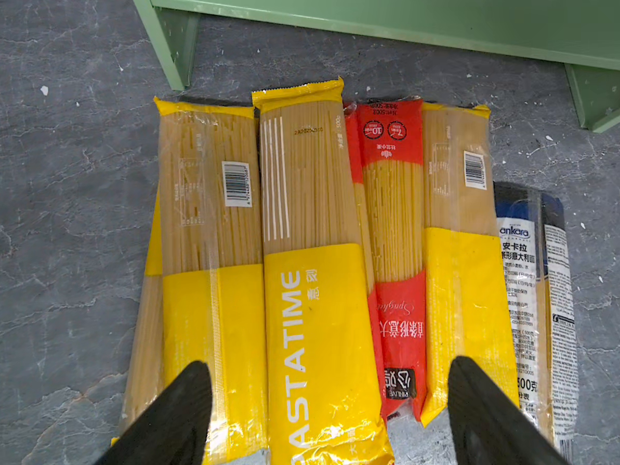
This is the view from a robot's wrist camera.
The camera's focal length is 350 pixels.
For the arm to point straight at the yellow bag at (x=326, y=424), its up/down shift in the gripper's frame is 16 centimeters down.
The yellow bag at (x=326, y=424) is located 18 centimeters from the end effector's fingertips.
